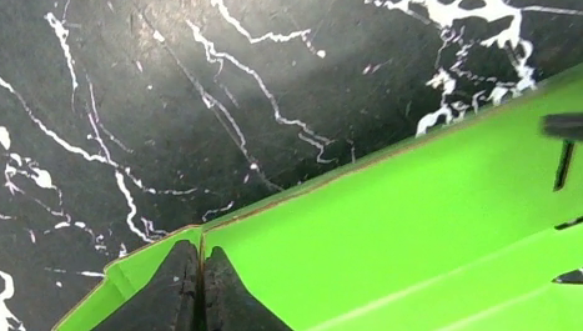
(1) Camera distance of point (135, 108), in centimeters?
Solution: roughly 19.4 centimeters
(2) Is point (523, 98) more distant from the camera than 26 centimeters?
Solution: no
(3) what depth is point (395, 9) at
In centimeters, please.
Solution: roughly 20.2 centimeters
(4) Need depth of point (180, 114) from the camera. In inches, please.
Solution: roughly 7.8 inches
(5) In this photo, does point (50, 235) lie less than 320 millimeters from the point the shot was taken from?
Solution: yes
